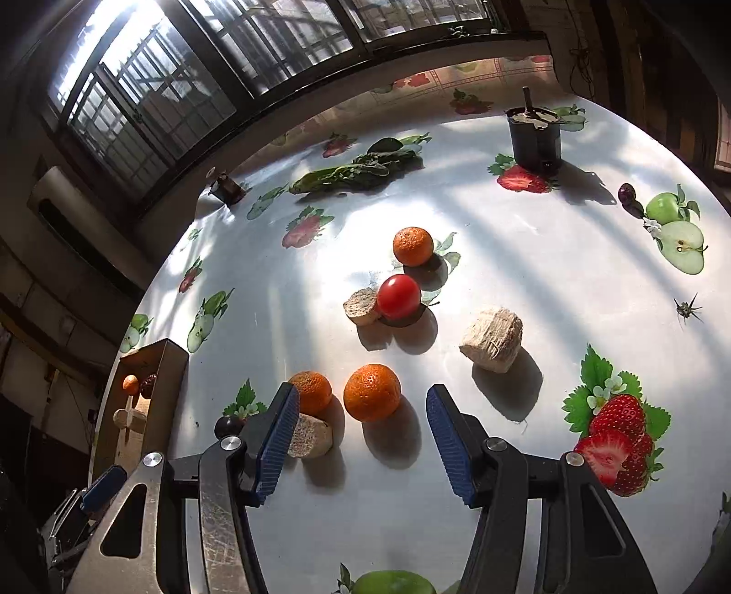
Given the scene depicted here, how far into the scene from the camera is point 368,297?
0.672 feet

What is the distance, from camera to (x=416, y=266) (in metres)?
0.223

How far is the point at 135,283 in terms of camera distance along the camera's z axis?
4.753 ft

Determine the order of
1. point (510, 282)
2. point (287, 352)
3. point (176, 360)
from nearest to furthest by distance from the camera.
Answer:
point (510, 282) < point (287, 352) < point (176, 360)

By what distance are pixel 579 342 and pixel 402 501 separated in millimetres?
142

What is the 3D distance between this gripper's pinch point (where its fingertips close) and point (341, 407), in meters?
0.062

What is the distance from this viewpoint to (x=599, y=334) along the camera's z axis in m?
0.128

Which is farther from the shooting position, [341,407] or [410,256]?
[410,256]

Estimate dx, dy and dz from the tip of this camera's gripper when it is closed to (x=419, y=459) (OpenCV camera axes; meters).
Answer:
(0.032, 0.046, 0.014)

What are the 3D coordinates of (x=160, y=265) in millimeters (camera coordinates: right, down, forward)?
(-1534, -386, 1721)

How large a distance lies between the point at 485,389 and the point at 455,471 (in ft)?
0.279

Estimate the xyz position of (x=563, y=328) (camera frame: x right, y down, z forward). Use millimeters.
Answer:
(128, 8, 143)

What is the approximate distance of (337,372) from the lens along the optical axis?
20.0 cm

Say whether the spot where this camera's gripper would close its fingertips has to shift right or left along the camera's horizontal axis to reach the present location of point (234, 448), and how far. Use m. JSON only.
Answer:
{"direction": "left", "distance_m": 0.041}

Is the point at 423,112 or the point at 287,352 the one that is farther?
the point at 423,112

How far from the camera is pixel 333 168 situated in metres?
0.352

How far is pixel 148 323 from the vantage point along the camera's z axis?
433 millimetres

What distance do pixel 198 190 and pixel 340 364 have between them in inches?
62.45

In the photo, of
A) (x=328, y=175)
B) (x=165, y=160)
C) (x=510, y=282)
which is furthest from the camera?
(x=165, y=160)

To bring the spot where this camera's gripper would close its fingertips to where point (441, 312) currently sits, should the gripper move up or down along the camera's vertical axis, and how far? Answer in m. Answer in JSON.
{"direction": "up", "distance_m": 0.039}

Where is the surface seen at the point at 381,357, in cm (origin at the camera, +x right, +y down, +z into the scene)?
(1.4, 2.9, 19.2)

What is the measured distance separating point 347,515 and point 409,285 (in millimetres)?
155

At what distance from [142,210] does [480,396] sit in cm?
219.2

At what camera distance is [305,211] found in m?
0.363

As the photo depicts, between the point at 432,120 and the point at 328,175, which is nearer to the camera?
the point at 328,175

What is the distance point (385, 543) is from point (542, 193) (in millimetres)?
304

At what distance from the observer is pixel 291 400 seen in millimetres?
108
